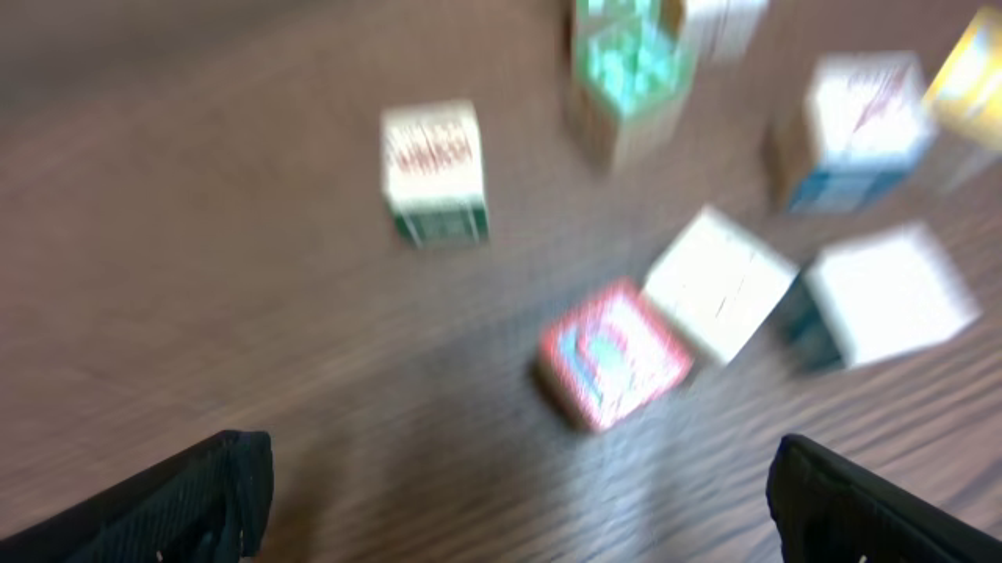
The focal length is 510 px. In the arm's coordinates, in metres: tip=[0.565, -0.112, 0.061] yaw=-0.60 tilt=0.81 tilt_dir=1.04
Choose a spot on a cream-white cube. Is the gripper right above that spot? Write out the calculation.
Cream-white cube: at (722, 276)
Spot straight below the gripper: (514, 465)
Error right in the picture: about 0.058 m
Error up in the picture: about 0.048 m
Picture right, in the arm's axes = (cos(yaw), sin(yaw)) = (cos(-0.60), sin(-0.60)) = (0.825, -0.565)
Picture up, in the arm's axes = (-sin(yaw), cos(yaw)) = (0.565, 0.825)
Move = error right * picture right + error up * picture up = 0.058 * (0.825, -0.565) + 0.048 * (0.565, 0.825) = (0.075, 0.007) m
New position = tip + move = (0.565, -0.112) + (0.075, 0.007) = (0.640, -0.105) m
Length of the move = sqrt(0.075^2 + 0.007^2) = 0.075 m
Lined up (within 0.02 m)? 0.075 >= 0.02, so no
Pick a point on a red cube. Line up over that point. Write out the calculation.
Red cube: at (614, 358)
Spot straight below the gripper: (514, 465)
Error right in the picture: about 0.028 m
Error up in the picture: about 0.026 m
Picture right, in the arm's axes = (cos(yaw), sin(yaw)) = (cos(-0.60), sin(-0.60)) = (0.825, -0.565)
Picture up, in the arm's axes = (-sin(yaw), cos(yaw)) = (0.565, 0.825)
Move = error right * picture right + error up * picture up = 0.028 * (0.825, -0.565) + 0.026 * (0.565, 0.825) = (0.038, 0.006) m
New position = tip + move = (0.565, -0.112) + (0.038, 0.006) = (0.603, -0.106) m
Length of the move = sqrt(0.038^2 + 0.006^2) = 0.038 m
Lined up before moving (within 0.02 m)? 0.038 >= 0.02, so no
